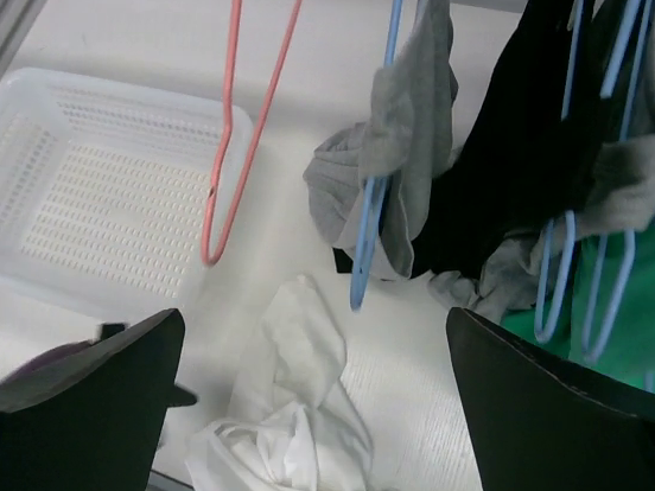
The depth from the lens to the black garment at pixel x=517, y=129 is 13.6 in.
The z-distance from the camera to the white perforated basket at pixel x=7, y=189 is 23.3 in.
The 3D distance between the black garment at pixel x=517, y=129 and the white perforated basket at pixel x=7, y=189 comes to 23.9 in.
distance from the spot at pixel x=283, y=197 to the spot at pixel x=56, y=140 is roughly 13.2 in
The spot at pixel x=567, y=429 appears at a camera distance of 3.1 in.
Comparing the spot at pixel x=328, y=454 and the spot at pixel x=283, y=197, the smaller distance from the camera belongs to the spot at pixel x=328, y=454.
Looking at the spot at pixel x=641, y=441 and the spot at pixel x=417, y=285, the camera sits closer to the spot at pixel x=641, y=441.
